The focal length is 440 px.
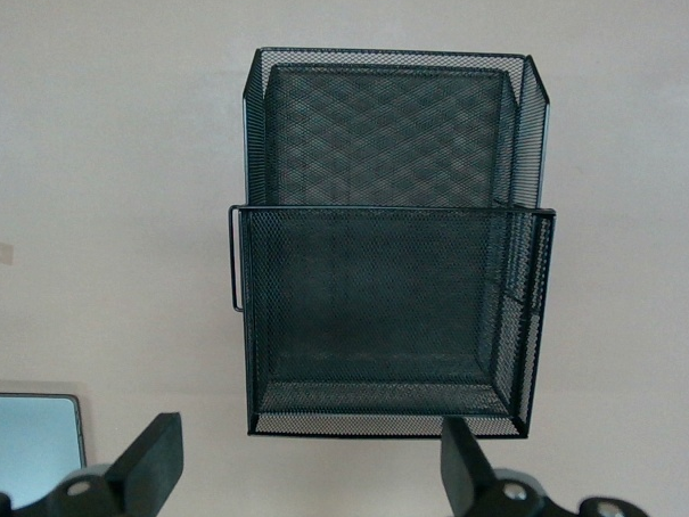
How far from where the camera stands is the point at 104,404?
53.7 cm

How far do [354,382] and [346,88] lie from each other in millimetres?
309

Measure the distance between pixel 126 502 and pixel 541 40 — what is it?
519 mm

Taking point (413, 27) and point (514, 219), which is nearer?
point (514, 219)

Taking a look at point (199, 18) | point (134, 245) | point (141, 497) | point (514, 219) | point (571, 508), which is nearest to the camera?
point (141, 497)

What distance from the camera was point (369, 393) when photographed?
434 mm

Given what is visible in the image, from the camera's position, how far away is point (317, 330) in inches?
20.17

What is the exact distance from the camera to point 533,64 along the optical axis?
1.250 ft

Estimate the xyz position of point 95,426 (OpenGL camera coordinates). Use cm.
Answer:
(-31.2, -21.0, -54.3)

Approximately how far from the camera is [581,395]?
53.7 cm

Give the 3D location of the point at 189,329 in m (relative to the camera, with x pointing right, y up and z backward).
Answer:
(-0.182, -0.084, -0.517)

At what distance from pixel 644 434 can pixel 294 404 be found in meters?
0.456

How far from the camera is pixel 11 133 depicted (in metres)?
0.471

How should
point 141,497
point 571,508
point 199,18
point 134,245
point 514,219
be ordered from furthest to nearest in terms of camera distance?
point 571,508 → point 134,245 → point 199,18 → point 514,219 → point 141,497

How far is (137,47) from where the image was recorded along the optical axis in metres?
0.454

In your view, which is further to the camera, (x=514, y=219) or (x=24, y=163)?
(x=24, y=163)

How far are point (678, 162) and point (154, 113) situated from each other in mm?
571

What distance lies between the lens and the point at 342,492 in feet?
1.847

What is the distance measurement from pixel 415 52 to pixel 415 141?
9.8 cm

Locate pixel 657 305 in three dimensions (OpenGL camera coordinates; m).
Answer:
(0.370, -0.056, -0.514)

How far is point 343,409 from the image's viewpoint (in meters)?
0.406

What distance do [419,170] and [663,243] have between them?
11.60 inches

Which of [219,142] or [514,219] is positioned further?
[219,142]
